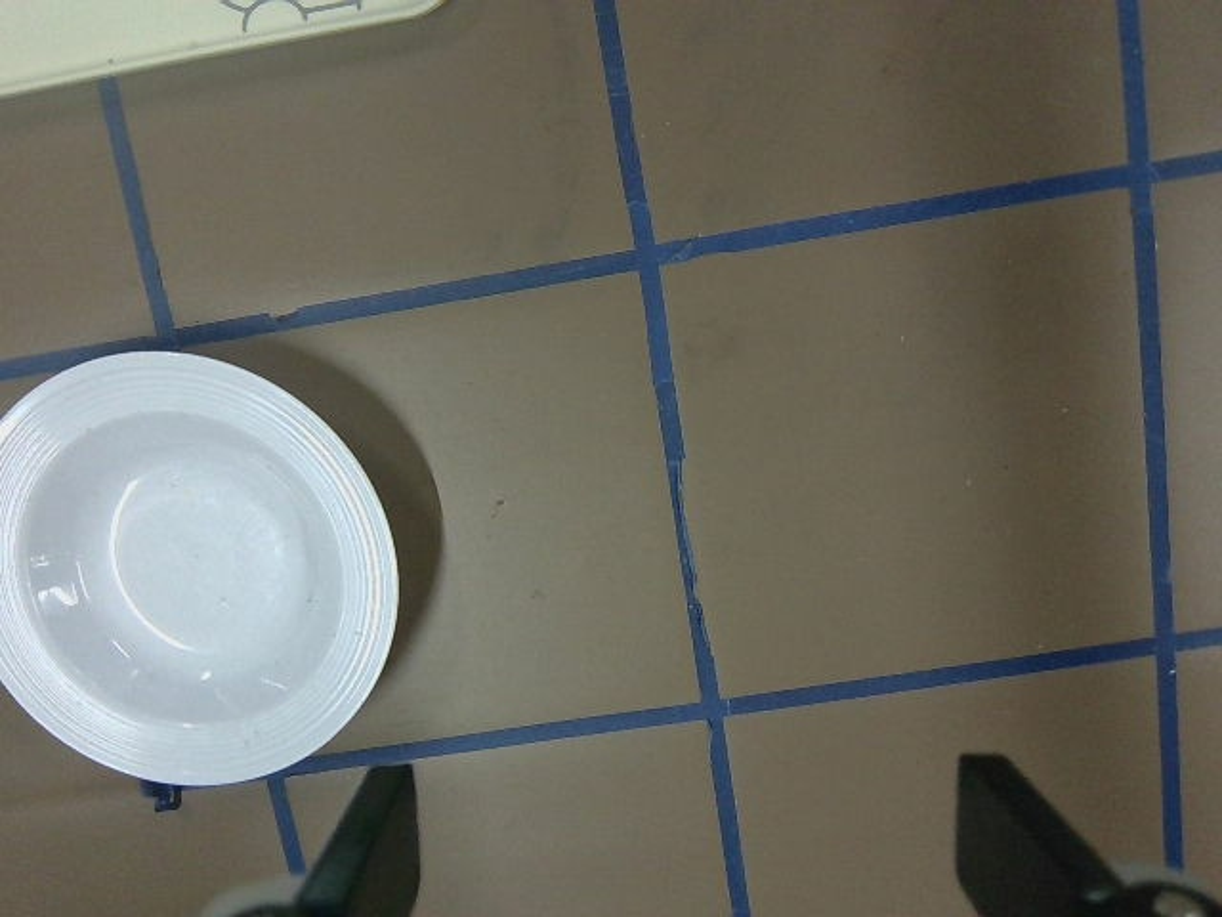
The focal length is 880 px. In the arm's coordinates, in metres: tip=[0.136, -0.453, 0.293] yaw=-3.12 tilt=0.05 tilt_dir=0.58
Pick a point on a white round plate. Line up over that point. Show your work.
White round plate: at (201, 581)
Going straight down, the gripper lands at: (664, 502)
Gap right in the picture ≈ -0.244 m
Gap up in the picture ≈ -0.038 m
Picture right, in the arm's axes = (cos(yaw), sin(yaw)) = (cos(-3.12), sin(-3.12)) = (-1.000, -0.022)
Picture up, in the arm's axes = (-sin(yaw), cos(yaw)) = (0.022, -1.000)
Move = gap right × picture right + gap up × picture up = -0.244 × (-1.000, -0.022) + (-0.038) × (0.022, -1.000) = (0.243, 0.043) m
Target = tip + move = (0.136, -0.453) + (0.243, 0.043) = (0.379, -0.410) m
Distance to move = √(0.243² + 0.043²) = 0.247 m
Lined up before the move (within 0.02 m)? 0.247 ≥ 0.02, so no
